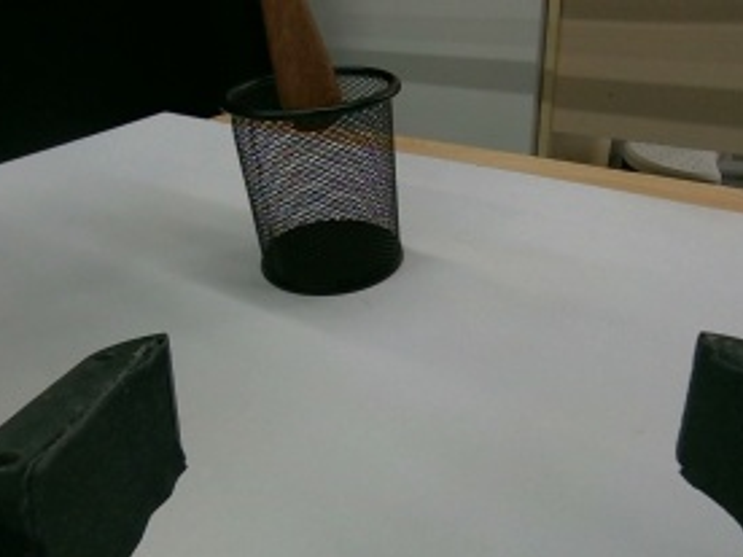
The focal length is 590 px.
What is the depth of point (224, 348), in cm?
27.9
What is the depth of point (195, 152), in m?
0.54
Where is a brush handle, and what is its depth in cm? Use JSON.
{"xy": [297, 52], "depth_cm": 29.2}
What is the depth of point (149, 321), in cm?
30.3
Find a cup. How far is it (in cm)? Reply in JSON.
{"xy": [324, 184], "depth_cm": 28.3}
